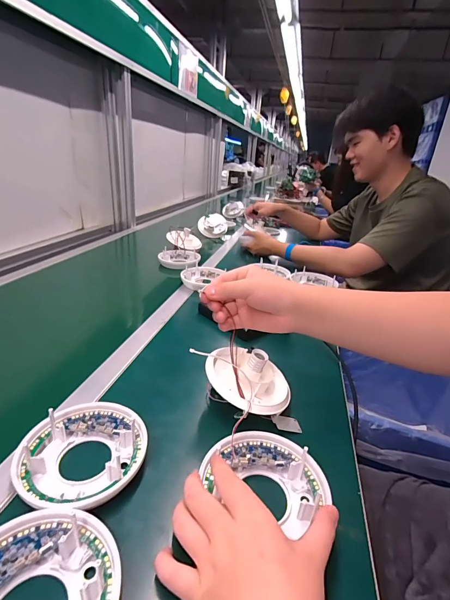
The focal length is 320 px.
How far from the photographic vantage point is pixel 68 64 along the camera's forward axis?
1108 millimetres

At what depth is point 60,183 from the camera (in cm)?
119.0

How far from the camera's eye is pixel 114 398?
17.69 inches

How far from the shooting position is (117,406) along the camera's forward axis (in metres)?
0.407

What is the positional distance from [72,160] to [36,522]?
1.244m

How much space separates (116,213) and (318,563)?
4.678ft

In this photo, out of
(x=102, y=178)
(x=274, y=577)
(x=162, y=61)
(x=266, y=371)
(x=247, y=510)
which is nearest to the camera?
(x=274, y=577)

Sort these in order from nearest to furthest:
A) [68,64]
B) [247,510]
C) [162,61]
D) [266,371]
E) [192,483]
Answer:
1. [247,510]
2. [192,483]
3. [266,371]
4. [68,64]
5. [162,61]

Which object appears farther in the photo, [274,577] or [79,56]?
[79,56]

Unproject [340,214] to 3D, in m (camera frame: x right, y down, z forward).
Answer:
(0.461, -0.342, 1.276)

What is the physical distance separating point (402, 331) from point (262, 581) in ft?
0.981

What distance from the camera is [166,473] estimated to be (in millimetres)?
362

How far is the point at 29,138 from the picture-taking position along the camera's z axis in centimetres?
106.8

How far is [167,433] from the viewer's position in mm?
407

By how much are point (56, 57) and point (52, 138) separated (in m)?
0.257

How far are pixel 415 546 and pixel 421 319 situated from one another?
309 millimetres

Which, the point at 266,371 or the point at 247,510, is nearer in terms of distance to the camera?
the point at 247,510

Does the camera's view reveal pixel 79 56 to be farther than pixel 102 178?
No

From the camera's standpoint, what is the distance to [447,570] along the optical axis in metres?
0.391

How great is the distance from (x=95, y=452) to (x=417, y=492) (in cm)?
47.4

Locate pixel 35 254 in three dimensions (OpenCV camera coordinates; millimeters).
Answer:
(-632, -152, 1069)

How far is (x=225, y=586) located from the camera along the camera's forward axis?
9.12 inches

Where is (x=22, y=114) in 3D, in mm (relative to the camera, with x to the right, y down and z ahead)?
(-645, -592, 1022)
